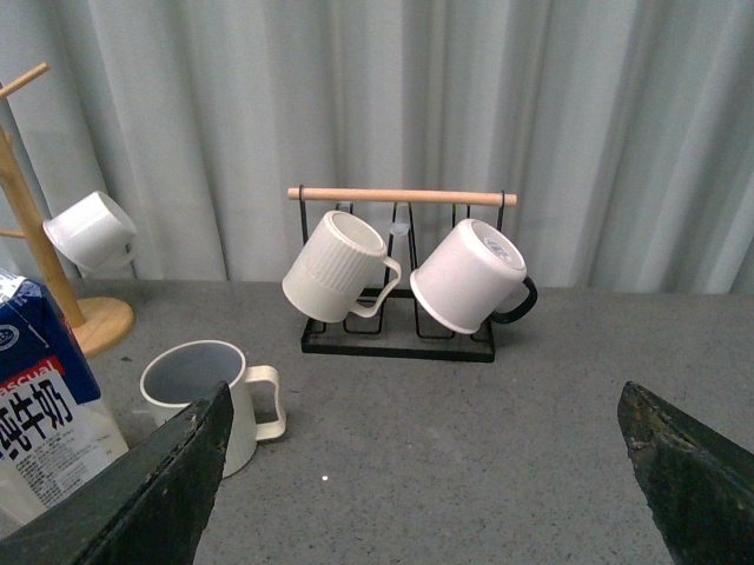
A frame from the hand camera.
(1) How much reach is still needed along the approach axis to get level with the milk near (47,412), in cm? Reply in plain English.
Solution: Still 15.0cm.
(2) Move the jaws to point at the milk near (47,412): how far each way, in cm? Reply in plain English.
Solution: Needs 22.9cm to the left and 15.8cm down to point at the milk near (47,412).
